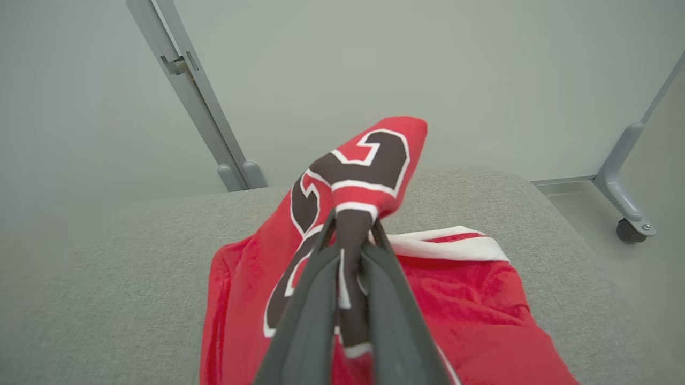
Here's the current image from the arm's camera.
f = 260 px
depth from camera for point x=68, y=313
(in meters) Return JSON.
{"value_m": 0.263}
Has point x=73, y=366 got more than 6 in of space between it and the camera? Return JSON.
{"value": true}
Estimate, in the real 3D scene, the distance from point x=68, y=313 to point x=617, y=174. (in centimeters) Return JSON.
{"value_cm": 112.5}
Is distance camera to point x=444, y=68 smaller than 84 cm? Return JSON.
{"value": true}
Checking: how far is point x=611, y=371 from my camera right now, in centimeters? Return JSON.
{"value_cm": 18.2}
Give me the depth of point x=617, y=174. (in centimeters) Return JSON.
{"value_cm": 68.0}
